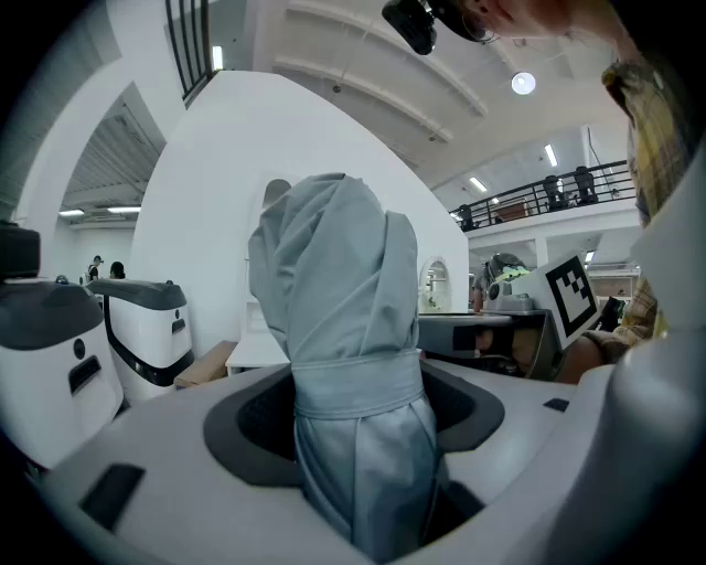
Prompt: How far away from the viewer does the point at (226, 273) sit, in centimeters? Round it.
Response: 106 cm

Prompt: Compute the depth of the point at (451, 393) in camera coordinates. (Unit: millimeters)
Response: 66 mm

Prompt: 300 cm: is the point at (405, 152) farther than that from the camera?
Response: yes

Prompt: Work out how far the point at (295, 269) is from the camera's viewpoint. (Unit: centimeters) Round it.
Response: 9 cm

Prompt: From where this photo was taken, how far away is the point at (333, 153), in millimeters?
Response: 1393 mm

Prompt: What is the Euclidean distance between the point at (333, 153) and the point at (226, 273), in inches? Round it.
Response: 57 in

